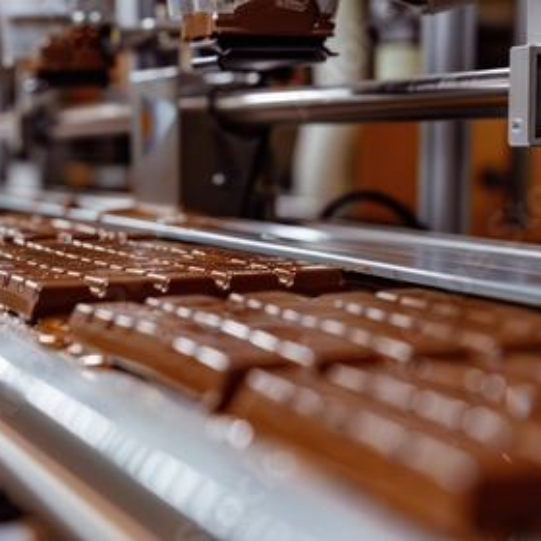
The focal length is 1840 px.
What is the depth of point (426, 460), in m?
0.883
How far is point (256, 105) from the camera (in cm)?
165.1
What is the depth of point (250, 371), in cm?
97.5
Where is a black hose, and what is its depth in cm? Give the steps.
Position in the image: (377, 199)
Edges: (329, 203), (427, 228)
Size in pixels = sqrt((427 - 329)**2 + (228 - 203)**2) = 101 px
Actual size ~ 10.5 cm
Depth = focal length * actual size / size in pixels = 1840 * 10.5 / 101 = 191.3 cm
